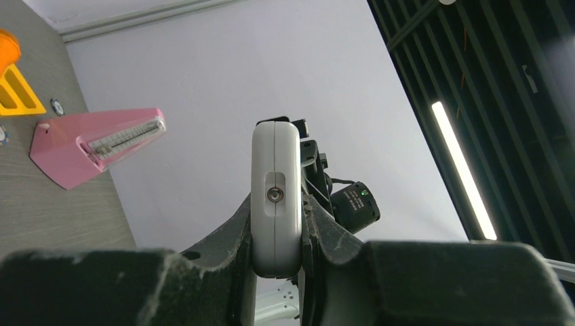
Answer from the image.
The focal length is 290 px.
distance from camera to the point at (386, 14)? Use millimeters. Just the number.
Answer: 2559
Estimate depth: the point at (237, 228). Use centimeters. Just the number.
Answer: 10
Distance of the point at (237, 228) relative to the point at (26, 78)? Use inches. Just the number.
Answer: 26
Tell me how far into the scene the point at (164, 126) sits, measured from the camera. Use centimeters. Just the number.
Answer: 55
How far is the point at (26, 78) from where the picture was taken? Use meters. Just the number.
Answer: 0.52
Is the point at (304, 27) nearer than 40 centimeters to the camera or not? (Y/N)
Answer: N.
